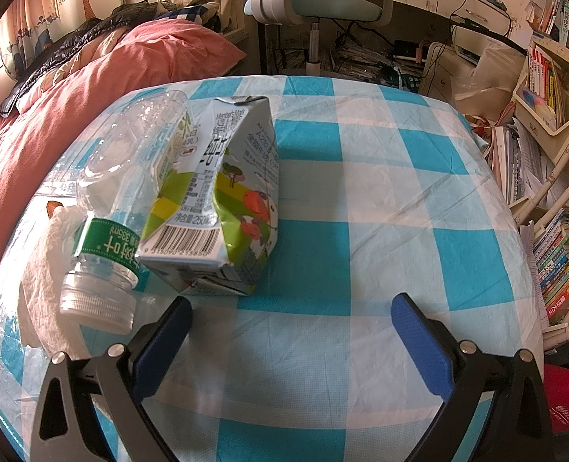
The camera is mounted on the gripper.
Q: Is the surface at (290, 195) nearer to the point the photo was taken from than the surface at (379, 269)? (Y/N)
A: N.
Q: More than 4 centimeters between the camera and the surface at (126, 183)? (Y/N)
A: Y.
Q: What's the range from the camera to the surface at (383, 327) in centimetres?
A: 10.2 centimeters.
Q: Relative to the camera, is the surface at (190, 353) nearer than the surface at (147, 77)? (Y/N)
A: Y.
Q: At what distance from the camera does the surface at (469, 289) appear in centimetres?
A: 10.6 centimeters.
